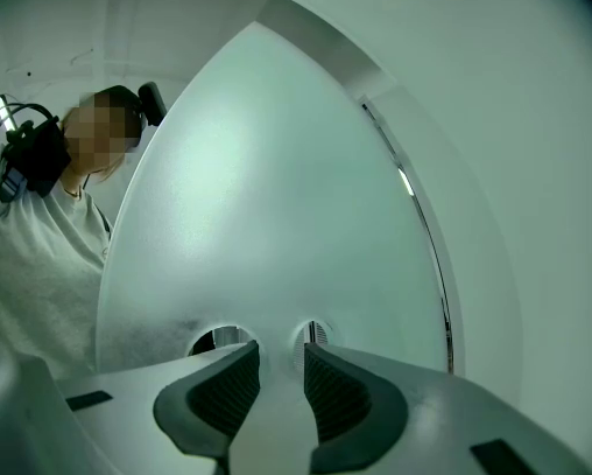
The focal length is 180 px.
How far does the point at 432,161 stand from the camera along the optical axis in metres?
0.615

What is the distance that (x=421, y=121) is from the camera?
2.158ft

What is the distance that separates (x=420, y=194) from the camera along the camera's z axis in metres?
0.658

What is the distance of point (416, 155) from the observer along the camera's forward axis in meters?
0.679

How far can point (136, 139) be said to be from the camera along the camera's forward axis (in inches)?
9.56

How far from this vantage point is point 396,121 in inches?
30.25

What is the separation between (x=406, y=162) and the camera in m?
0.722

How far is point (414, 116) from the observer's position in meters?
0.685
